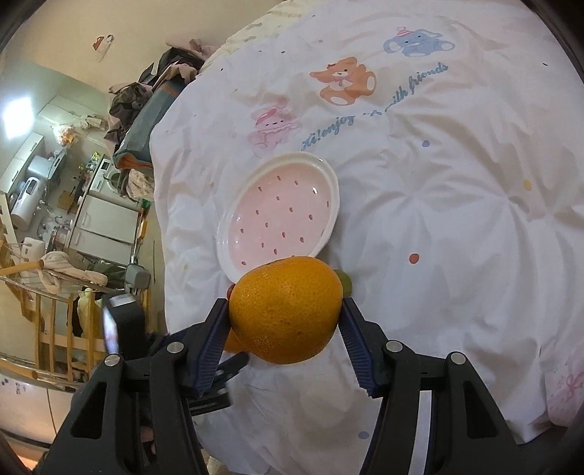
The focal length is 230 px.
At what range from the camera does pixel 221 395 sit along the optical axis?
161 mm

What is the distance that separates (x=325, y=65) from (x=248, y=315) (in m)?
0.45

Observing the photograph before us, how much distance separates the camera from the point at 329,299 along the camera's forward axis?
0.10 metres

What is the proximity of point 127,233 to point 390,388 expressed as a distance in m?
2.87

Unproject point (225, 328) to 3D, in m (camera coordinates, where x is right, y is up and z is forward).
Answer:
(-0.032, -0.044, 0.101)

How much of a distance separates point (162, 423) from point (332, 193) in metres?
0.26

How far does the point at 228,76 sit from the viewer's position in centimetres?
57.4

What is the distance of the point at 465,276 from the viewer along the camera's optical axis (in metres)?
0.15

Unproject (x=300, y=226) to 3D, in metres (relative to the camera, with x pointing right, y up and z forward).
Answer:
(0.011, 0.014, 0.296)

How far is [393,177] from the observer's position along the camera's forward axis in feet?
0.76

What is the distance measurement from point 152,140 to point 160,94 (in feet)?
1.09

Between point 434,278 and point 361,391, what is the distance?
11.7 cm

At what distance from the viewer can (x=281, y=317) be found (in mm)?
94

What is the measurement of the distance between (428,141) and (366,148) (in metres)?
0.08

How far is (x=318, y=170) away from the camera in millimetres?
287

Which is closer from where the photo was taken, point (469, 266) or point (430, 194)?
point (469, 266)

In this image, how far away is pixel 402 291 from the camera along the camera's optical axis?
181 millimetres

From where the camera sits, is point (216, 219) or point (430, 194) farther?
point (216, 219)

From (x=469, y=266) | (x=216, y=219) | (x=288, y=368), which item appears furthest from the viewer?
(x=216, y=219)

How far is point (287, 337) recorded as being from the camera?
94mm

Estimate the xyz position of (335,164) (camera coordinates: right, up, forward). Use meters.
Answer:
(0.056, 0.094, 0.283)

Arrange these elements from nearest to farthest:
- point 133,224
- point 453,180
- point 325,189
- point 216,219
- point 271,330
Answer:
point 271,330, point 453,180, point 325,189, point 216,219, point 133,224

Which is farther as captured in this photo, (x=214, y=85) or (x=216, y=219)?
(x=214, y=85)
